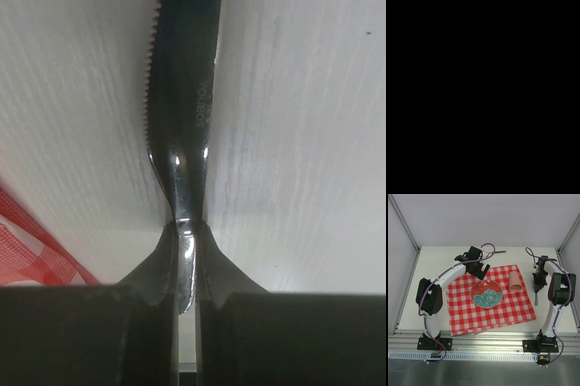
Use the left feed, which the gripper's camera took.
For this frame, decide whether the end effector is aligned with the knife at (x=181, y=96) to within 3 cm. Yes or no? -> No
